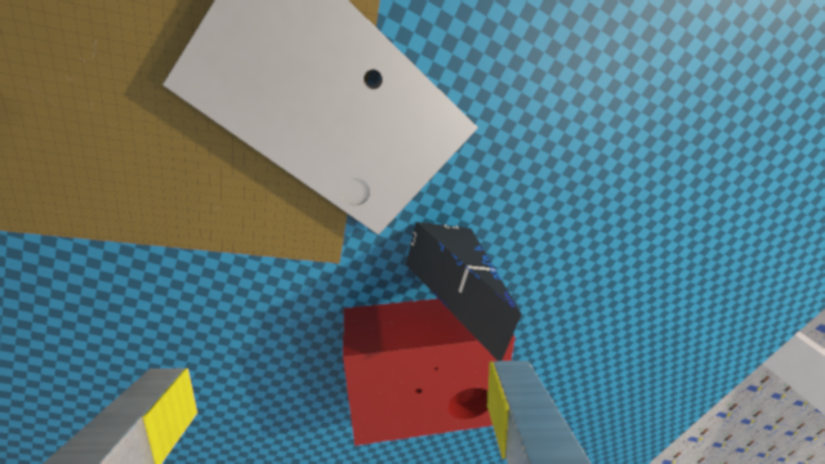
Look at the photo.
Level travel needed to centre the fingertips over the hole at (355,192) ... 57 mm
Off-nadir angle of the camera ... 30 degrees
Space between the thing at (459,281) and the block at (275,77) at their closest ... 29 mm
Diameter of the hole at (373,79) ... 15 mm
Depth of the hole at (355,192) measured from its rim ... 3 mm
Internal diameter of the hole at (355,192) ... 26 mm
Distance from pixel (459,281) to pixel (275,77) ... 215 mm
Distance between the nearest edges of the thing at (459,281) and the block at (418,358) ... 37 mm
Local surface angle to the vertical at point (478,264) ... 0 degrees
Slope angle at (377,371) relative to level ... 0 degrees
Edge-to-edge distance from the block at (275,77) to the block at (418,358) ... 100 mm
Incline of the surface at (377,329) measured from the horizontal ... 90 degrees
